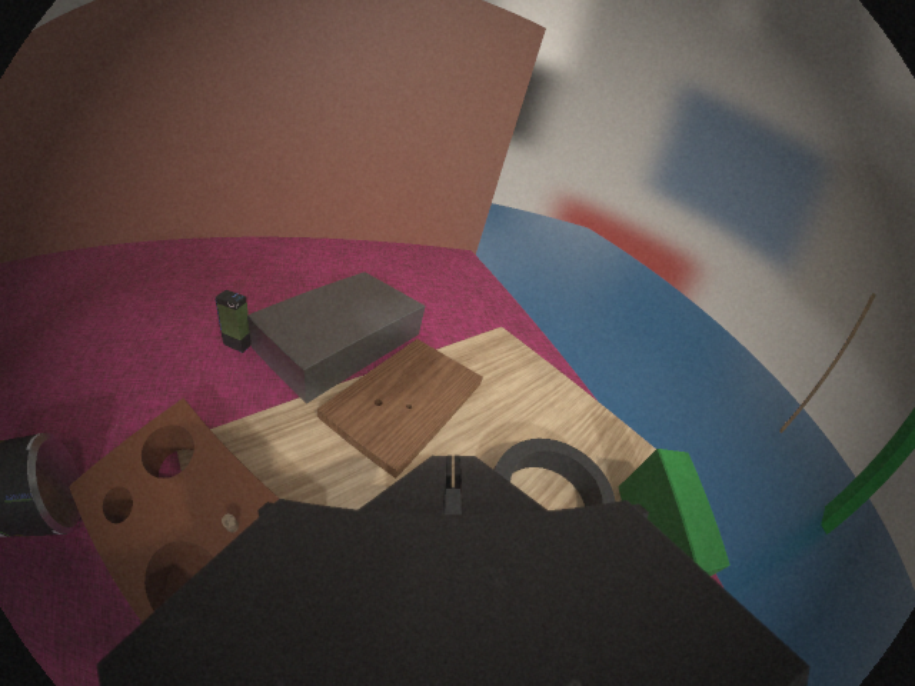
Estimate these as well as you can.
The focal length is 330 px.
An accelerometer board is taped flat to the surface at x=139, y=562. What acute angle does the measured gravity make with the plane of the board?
approximately 89 degrees
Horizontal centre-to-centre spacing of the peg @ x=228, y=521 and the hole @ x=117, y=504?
approximately 8.3 cm
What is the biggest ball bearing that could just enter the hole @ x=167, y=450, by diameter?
approximately 4.2 cm
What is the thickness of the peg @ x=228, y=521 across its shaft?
approximately 0.8 cm
